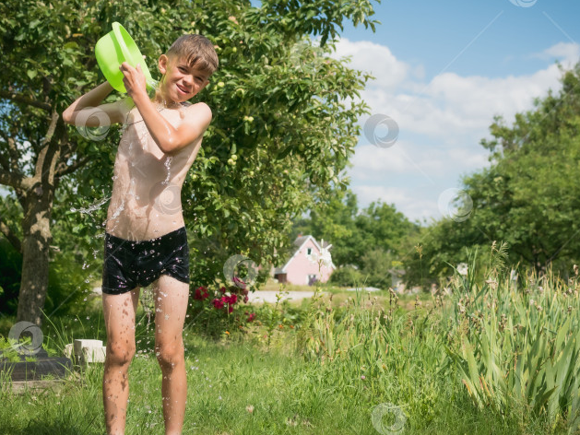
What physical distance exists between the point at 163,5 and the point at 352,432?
17.2ft

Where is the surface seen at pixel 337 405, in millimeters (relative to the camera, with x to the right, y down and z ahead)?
(318, 1246, 4086)

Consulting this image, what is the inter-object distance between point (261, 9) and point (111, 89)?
382 cm

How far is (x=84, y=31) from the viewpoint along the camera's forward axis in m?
6.07

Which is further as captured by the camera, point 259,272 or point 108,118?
point 259,272

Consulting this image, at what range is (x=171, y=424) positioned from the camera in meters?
2.79

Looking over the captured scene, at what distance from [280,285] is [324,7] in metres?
4.17

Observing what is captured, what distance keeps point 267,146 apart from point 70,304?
15.4 ft

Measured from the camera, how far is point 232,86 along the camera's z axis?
599cm

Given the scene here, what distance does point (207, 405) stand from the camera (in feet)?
13.2

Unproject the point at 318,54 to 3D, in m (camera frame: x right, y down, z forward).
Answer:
(0.52, -2.96, 11.15)

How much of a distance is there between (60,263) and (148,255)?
8.92 meters

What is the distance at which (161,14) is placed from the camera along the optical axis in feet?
22.2

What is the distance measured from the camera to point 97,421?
11.6 ft

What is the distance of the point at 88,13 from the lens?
613 cm

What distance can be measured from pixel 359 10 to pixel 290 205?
450 centimetres

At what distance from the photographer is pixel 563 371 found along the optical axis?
11.4 feet

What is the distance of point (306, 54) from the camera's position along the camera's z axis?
272 inches

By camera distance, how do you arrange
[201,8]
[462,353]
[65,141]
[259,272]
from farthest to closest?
[259,272] > [65,141] > [201,8] > [462,353]

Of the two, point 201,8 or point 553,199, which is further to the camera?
point 553,199

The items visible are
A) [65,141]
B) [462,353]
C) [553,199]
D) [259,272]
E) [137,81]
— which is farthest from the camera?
[553,199]

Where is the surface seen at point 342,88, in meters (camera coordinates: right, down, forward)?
(0.58, -1.44, 6.81)

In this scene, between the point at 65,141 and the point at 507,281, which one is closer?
the point at 507,281
